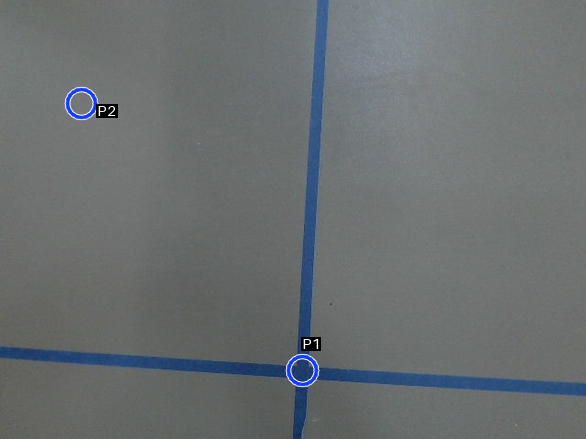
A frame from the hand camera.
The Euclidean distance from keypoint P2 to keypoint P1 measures 30.6 cm.
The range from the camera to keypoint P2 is 38.2 cm.
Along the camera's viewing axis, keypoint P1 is 35.0 cm out.
